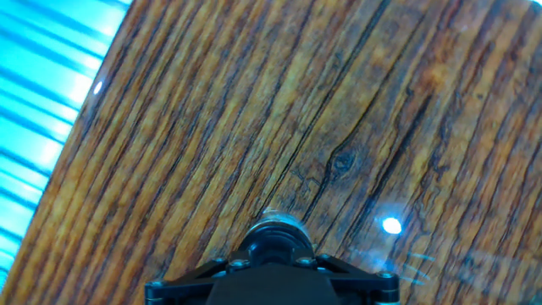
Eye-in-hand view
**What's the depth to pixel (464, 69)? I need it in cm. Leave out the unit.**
41

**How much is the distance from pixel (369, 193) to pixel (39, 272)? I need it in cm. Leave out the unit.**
38

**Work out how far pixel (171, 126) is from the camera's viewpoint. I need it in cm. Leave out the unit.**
42

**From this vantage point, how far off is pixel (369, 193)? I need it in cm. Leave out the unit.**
41

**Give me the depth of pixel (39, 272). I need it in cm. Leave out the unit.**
43

